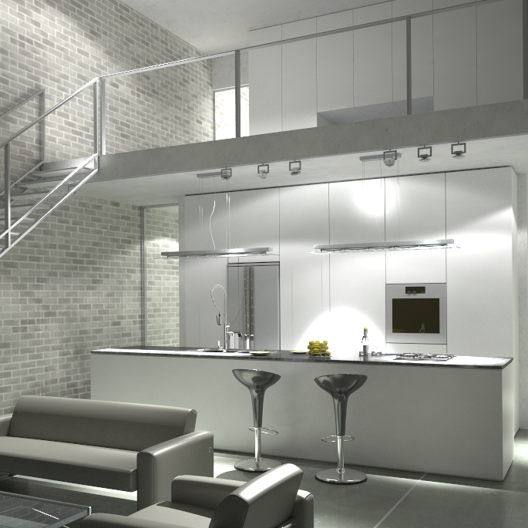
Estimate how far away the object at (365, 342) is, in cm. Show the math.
Edge pixels: (364, 327), (364, 357)
True span ≈ 30.3 cm
Apparent span = 357 − 327 = 30 px
Focal length ≈ 680 px
Depth = focal length × true span / apparent span = 680 × 30.3 / 30 = 686.8 cm
